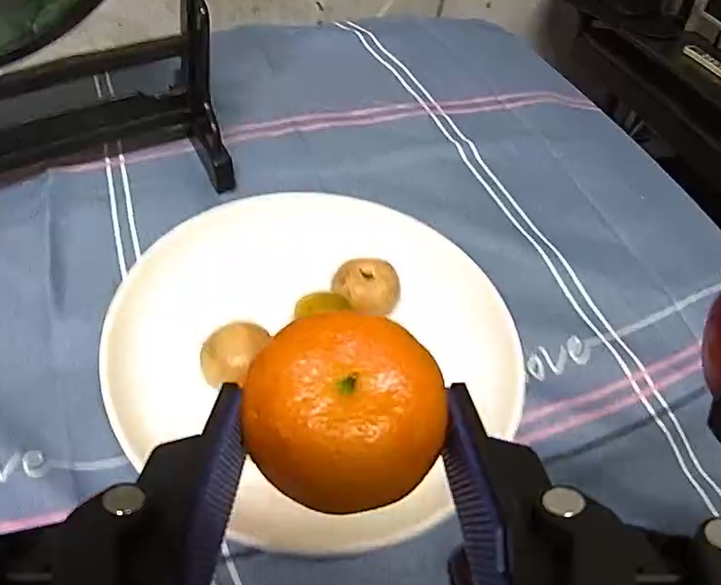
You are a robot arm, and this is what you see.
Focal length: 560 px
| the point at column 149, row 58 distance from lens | 39.4 centimeters |
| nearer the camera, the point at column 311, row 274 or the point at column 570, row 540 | the point at column 570, row 540 |
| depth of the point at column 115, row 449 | 29.6 centimeters |
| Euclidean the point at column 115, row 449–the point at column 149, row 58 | 29.8 centimeters |
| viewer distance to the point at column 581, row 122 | 56.3 centimeters |
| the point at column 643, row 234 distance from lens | 45.9 centimeters |
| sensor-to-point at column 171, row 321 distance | 34.2 centimeters |
